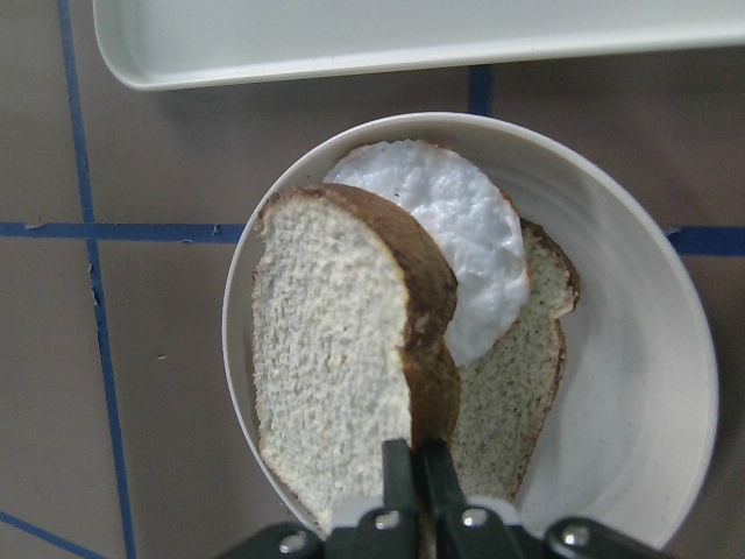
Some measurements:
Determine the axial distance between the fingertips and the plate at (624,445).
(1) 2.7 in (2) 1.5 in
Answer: (2)
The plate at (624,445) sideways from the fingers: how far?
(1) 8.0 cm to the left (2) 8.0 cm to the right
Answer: (2)
